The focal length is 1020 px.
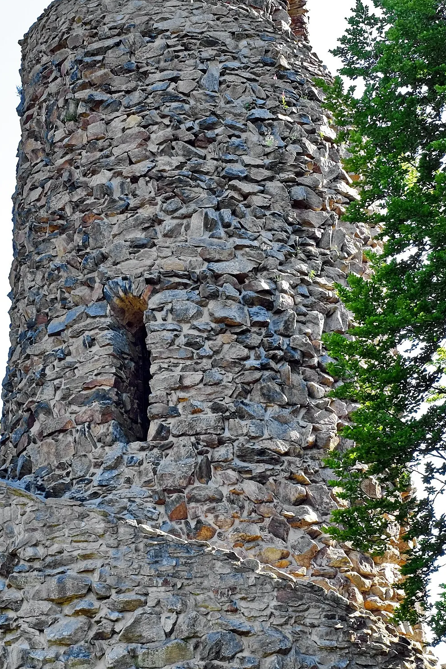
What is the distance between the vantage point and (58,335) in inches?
418

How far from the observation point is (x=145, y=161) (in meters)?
11.0

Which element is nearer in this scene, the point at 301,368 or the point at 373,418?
the point at 373,418

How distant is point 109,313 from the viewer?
10413mm

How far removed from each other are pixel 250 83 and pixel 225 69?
32cm

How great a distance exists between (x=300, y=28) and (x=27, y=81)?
371cm

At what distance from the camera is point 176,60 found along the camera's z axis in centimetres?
1163

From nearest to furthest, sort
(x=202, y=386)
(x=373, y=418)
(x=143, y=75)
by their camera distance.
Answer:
(x=373, y=418) → (x=202, y=386) → (x=143, y=75)

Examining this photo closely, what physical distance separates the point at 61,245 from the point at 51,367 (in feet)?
4.69

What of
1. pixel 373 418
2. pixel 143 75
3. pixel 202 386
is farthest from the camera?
pixel 143 75

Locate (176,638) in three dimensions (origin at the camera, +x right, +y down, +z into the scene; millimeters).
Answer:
(-372, 2424, 8028)

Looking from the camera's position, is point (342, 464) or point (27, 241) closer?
point (342, 464)

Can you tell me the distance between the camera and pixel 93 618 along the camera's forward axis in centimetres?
824

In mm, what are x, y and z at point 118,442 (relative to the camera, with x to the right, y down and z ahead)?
(-1011, 1039, 9731)

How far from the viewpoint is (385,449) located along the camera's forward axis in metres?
7.80

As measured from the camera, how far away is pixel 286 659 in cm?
810

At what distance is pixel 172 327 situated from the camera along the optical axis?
1012cm

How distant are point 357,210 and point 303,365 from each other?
214 cm

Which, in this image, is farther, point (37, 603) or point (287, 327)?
point (287, 327)

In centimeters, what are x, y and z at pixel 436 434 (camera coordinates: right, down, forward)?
(161, 76, 776)

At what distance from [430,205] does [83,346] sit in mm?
4262

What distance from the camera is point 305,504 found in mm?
9627

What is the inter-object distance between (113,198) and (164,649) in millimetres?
4986
